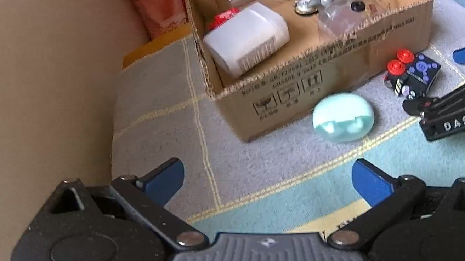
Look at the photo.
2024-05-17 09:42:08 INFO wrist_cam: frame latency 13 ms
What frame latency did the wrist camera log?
The logged frame latency was 13 ms.

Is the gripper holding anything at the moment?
No, there is nothing between the gripper's fingers.

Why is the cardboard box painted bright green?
The cardboard box isn't green; it is plain brown with dark printing on it.

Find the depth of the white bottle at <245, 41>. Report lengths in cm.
27.9

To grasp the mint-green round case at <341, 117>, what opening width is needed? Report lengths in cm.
5.9

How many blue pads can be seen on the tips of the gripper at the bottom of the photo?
There are two blue pads, one on each finger.

